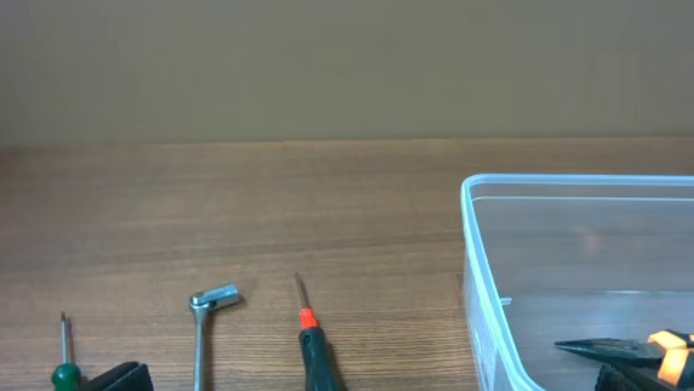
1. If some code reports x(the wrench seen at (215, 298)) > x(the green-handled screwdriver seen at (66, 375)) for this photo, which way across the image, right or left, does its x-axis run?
right
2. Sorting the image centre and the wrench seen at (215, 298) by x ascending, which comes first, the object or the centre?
the object
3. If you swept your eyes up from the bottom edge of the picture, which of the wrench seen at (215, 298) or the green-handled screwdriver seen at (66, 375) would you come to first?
the green-handled screwdriver
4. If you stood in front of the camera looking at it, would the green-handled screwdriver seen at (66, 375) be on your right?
yes
